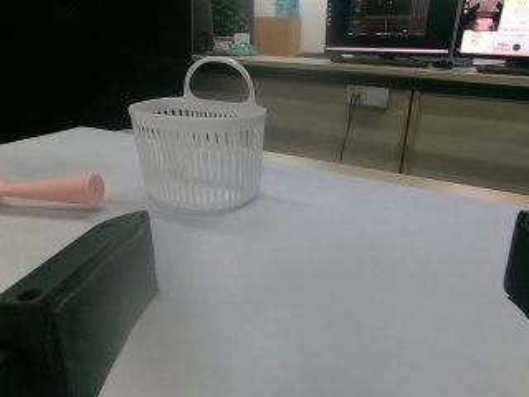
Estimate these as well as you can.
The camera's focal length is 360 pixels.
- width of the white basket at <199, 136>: 5.0 inches
